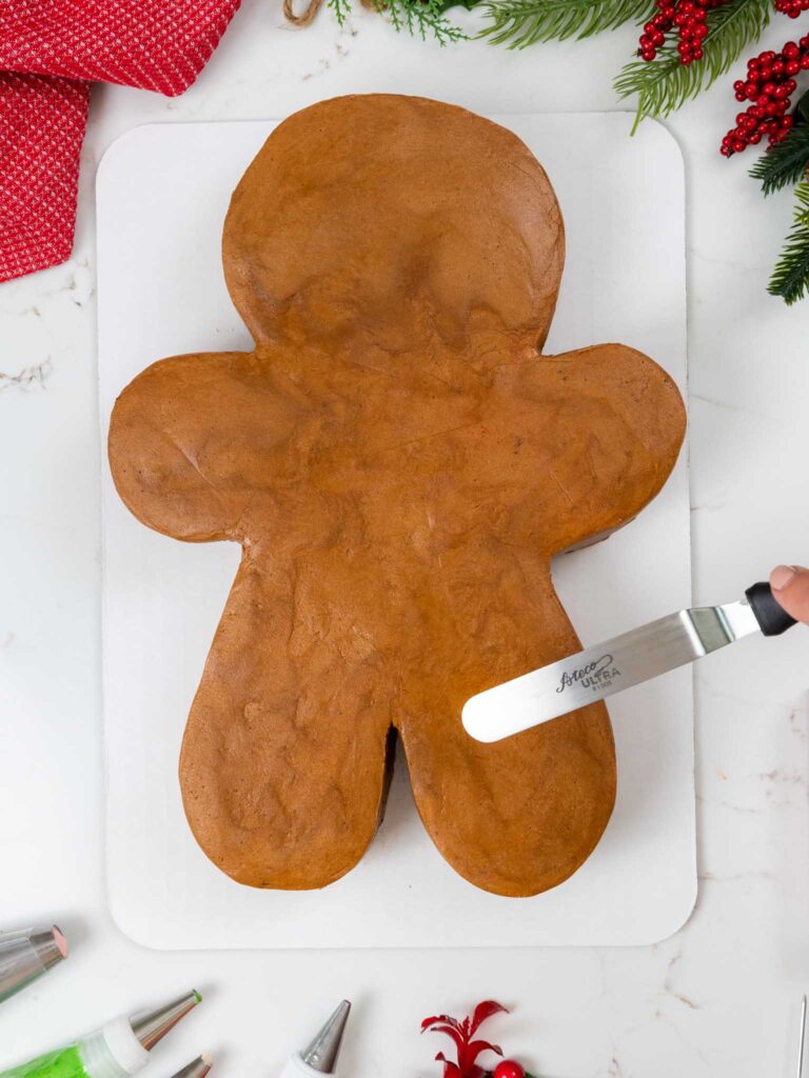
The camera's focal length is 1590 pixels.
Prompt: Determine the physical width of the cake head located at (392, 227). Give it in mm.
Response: Looks like 175 mm.

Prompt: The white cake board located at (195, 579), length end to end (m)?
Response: It's 0.469 m long.

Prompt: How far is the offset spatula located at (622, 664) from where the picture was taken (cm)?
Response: 77.3 cm from the camera.

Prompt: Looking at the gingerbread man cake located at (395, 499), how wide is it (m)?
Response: Best guess: 0.273 m.

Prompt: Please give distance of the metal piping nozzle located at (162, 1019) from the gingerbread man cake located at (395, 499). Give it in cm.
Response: I'd say 33.2 cm.

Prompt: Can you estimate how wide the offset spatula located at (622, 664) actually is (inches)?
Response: Close to 0.9 in.

